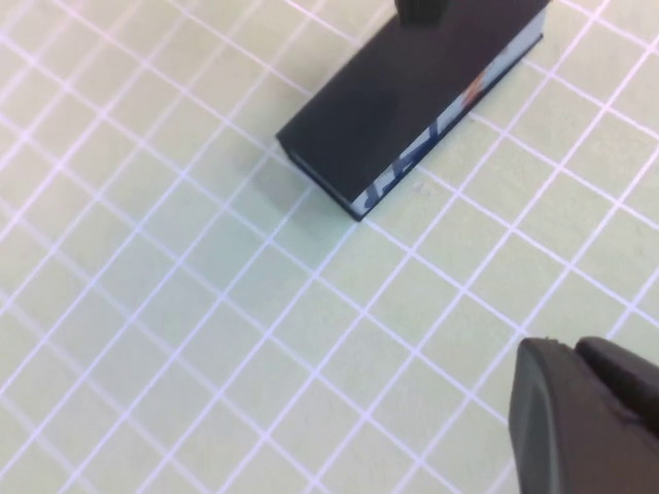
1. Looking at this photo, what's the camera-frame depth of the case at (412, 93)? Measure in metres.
I'd say 0.358 m.
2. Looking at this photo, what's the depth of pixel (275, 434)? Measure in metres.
I'd say 0.373 m.
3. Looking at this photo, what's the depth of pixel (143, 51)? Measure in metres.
I'd say 0.457 m.
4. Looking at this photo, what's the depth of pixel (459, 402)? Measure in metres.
I'd say 0.353 m.
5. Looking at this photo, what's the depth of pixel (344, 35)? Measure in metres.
I'd say 0.424 m.
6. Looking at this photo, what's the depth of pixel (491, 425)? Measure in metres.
I'd say 0.346 m.
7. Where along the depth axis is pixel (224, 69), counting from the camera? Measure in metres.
Maybe 0.439 m.
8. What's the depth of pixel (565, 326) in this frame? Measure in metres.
About 0.350 m.
